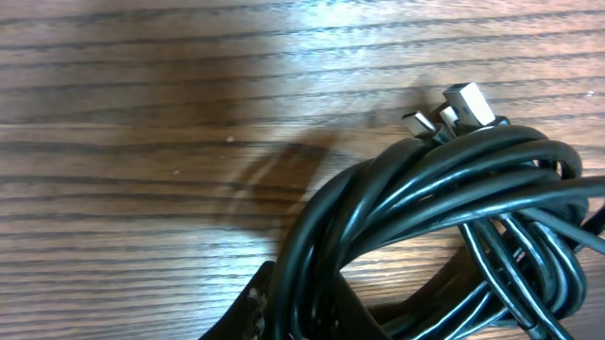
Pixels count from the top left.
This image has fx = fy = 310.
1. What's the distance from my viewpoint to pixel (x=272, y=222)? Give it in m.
0.107
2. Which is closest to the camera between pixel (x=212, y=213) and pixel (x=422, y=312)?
pixel (x=212, y=213)
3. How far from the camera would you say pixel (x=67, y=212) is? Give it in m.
0.092
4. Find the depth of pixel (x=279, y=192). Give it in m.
0.104
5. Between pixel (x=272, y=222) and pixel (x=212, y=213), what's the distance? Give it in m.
0.021
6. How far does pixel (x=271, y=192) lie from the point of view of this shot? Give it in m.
0.103
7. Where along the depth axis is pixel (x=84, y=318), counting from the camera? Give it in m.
0.105
